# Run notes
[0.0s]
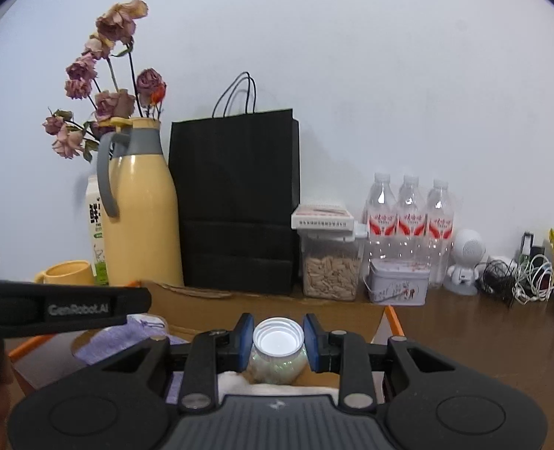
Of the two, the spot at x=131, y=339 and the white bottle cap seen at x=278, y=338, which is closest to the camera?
The white bottle cap seen at x=278, y=338.

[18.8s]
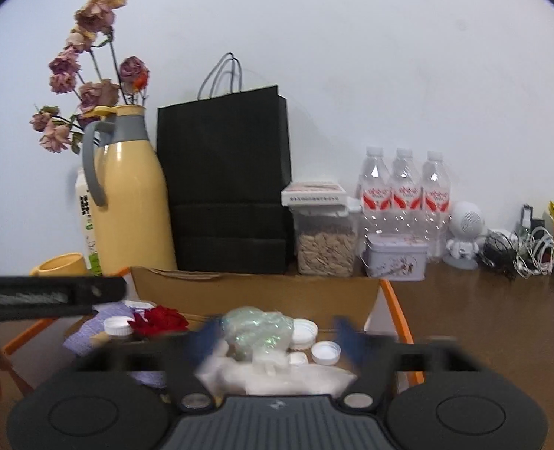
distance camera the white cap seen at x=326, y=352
24.3 cm.

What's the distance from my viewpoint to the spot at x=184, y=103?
46.9 cm.

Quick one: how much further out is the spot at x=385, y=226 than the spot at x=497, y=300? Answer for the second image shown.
16.8 cm.

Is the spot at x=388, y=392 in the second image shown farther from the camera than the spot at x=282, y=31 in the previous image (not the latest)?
No.

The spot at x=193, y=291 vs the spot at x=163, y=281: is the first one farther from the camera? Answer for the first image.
No.

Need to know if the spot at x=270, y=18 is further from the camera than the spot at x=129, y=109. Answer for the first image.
Yes.

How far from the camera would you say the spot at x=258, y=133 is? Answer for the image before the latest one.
46.1 cm.

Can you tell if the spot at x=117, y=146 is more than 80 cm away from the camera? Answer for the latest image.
No.

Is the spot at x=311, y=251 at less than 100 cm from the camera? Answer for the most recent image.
Yes.

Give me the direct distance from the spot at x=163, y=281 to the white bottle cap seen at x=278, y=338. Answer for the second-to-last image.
34.2 cm.

